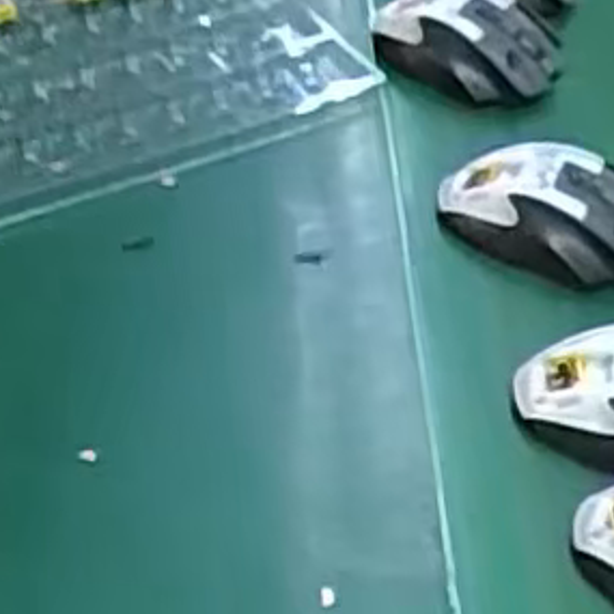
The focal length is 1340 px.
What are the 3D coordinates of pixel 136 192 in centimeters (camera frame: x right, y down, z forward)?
(-8.7, -5.8, 68.9)

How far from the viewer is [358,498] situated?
22.43 inches

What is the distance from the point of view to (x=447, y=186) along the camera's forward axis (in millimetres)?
726

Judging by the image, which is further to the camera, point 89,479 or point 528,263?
point 528,263

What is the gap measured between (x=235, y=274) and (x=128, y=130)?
0.126 meters

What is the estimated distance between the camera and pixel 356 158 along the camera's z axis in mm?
747

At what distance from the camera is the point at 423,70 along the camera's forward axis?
825 millimetres

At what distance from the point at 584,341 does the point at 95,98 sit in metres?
0.304

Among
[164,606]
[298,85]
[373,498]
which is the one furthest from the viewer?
[298,85]

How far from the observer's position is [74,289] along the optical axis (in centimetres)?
63.6

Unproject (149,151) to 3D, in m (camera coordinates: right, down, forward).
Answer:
(-0.084, -0.082, 0.718)

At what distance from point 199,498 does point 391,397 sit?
4.50 inches

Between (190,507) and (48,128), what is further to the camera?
(48,128)

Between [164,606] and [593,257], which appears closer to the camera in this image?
[164,606]

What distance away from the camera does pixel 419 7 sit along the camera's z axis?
0.820m

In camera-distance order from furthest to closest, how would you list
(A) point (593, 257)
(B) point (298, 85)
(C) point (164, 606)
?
1. (B) point (298, 85)
2. (A) point (593, 257)
3. (C) point (164, 606)

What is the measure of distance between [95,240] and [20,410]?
0.116 m

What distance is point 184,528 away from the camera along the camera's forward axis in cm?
54.1

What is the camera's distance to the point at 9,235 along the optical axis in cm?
65.7

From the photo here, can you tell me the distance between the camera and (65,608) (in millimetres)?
506

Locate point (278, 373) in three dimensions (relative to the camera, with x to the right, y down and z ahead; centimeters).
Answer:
(-1.3, 3.1, 61.4)

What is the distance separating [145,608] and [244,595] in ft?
0.132

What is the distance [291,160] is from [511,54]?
16.0 cm
